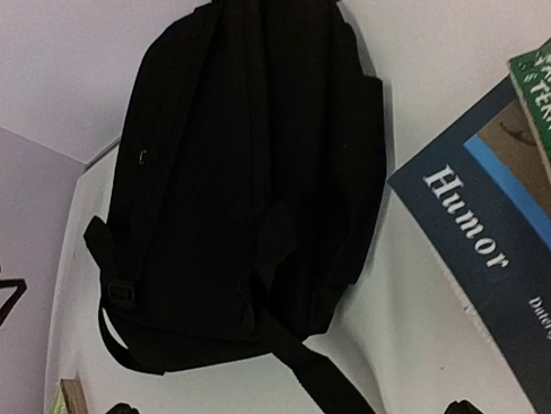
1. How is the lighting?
Rather dim
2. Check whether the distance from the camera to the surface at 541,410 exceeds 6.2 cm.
Yes
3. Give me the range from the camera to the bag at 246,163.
32.5 cm
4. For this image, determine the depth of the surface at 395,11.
34.6 cm
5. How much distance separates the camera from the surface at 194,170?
37.4 cm
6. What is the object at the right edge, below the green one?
A dark blue book
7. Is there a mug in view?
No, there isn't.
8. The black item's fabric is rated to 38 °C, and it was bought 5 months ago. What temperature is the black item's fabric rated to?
38 °C
